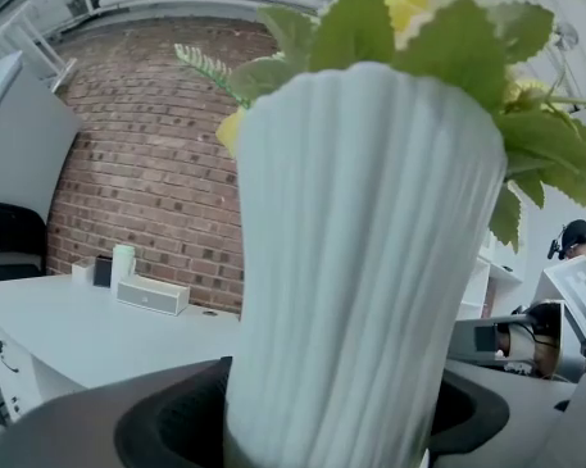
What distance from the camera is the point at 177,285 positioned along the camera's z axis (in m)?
0.848

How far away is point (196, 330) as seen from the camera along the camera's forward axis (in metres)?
0.587

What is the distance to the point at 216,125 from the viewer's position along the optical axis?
979 millimetres

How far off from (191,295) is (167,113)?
38.97 inches

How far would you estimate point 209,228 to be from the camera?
2.977 ft

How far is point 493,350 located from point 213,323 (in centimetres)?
78.9

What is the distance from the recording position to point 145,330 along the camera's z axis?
0.483 m

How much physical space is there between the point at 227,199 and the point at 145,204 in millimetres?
420

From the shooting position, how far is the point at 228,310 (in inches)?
33.97

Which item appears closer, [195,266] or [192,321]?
[192,321]

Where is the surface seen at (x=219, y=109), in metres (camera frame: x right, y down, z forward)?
(-0.407, -0.687, 0.993)

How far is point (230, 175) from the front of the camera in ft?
3.134

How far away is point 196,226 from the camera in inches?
35.43

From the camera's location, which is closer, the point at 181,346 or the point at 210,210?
the point at 181,346

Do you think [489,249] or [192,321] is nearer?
[192,321]

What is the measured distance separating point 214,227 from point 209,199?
140 mm

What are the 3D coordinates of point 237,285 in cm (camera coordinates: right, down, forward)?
(-26.5, 23.7, 89.1)
